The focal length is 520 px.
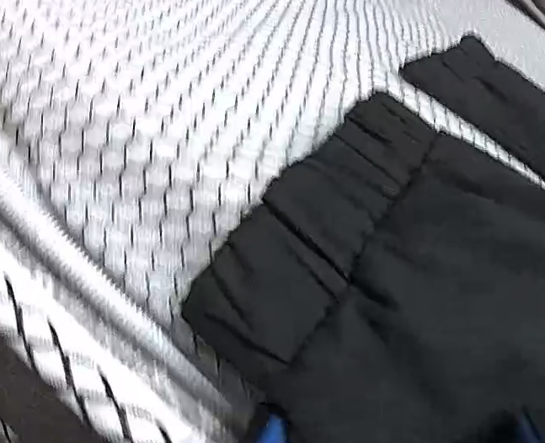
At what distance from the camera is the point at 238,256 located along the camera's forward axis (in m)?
0.148

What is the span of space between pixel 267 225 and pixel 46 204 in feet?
0.246

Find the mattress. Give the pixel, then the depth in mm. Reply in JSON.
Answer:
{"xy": [77, 73], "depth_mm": 202}

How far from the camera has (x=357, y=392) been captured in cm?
12.8

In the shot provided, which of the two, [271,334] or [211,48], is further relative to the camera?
[211,48]

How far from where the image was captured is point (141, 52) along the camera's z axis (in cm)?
23.3

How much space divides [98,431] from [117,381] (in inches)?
0.52

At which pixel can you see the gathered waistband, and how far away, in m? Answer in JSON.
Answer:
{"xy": [296, 242], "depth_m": 0.156}

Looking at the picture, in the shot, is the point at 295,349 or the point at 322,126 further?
the point at 322,126

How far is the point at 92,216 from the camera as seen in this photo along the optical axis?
0.163 m

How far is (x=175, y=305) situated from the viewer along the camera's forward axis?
0.149 metres

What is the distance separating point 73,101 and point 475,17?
55.2 cm

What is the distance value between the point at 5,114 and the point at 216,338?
12.4 cm

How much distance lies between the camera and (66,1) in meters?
0.242

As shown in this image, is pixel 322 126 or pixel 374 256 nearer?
pixel 374 256

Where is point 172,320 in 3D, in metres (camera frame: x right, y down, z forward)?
(-0.029, 0.027, 0.145)

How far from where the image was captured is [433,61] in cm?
35.5

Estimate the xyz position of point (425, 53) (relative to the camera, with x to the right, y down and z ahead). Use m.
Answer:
(0.106, -0.127, 0.360)

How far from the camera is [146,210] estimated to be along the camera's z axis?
0.556 feet
